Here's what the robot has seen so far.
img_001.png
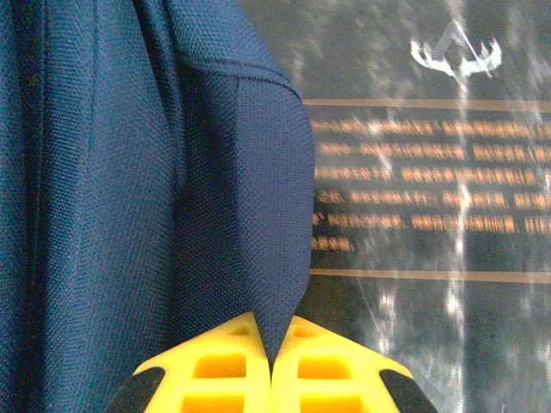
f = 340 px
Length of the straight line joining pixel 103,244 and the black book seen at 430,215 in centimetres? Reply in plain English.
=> ~10.6 centimeters
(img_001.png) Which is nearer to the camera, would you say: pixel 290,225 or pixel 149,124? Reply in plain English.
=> Pretty sure it's pixel 290,225.
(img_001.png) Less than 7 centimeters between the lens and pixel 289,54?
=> nope
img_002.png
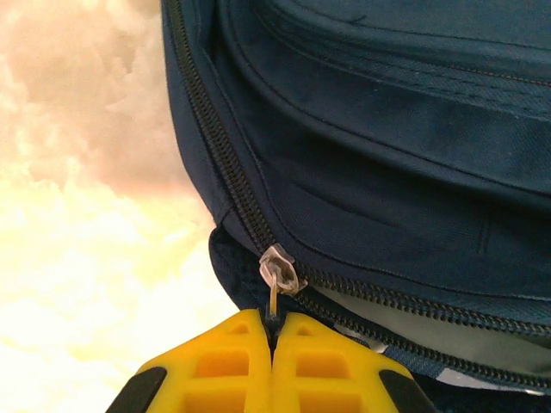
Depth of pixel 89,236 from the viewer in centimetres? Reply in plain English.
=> Roughly 18.7 centimeters.
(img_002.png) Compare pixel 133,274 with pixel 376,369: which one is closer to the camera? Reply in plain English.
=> Pixel 376,369 sits closer.
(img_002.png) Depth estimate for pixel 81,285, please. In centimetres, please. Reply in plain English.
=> Maybe 18.7 centimeters.
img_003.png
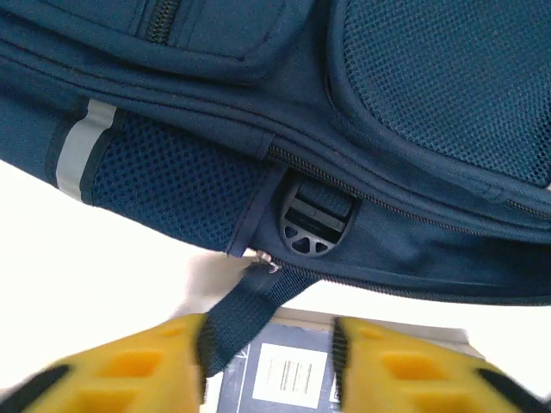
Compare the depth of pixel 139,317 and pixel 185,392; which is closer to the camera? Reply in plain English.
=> Pixel 185,392 is nearer the lens.
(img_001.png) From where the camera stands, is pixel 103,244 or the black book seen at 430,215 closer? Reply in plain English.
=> That's pixel 103,244.
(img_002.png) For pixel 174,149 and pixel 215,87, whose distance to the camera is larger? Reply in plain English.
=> The farther one is pixel 174,149.
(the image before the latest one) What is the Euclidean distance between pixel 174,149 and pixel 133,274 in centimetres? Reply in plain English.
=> About 7.2 centimeters apart.
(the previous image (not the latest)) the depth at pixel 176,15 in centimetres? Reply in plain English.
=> 13.7 centimeters.
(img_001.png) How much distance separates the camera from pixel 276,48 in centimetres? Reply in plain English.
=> About 12.4 centimeters from the camera.
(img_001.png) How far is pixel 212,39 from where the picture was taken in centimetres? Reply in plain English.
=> Close to 8.7 centimeters.
